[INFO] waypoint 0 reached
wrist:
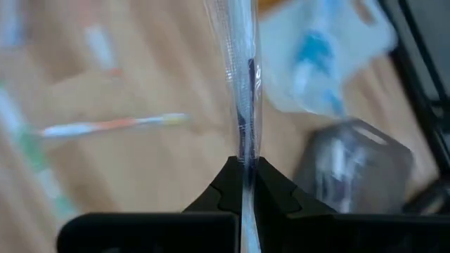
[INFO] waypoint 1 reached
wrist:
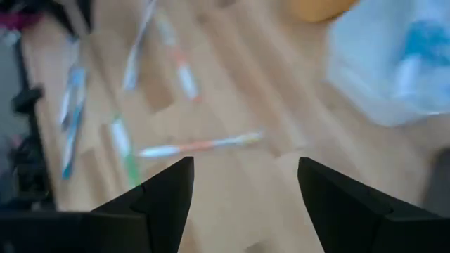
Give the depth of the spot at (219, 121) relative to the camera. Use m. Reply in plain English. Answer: Looking through the camera, the spot at (219, 121) is about 0.333 m away.
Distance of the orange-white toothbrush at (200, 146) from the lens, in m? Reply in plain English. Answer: The orange-white toothbrush at (200, 146) has a depth from the camera of 0.327 m.
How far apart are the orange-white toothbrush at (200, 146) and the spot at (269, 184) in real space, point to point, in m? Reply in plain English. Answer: Measured point to point, the orange-white toothbrush at (200, 146) and the spot at (269, 184) are 0.108 m apart.
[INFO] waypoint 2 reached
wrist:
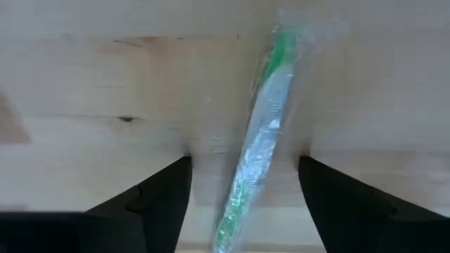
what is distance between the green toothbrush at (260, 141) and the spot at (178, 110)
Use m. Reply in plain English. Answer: The real-world distance between the green toothbrush at (260, 141) and the spot at (178, 110) is approximately 0.030 m.
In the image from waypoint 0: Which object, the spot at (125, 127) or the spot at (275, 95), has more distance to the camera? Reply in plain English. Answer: Of the spot at (125, 127) and the spot at (275, 95), the one with the larger depth is the spot at (275, 95).
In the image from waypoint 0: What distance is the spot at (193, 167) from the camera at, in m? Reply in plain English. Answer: Seen from the camera, the spot at (193, 167) lies at a depth of 0.330 m.
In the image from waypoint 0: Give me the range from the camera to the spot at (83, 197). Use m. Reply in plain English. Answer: The depth of the spot at (83, 197) is 0.290 m.
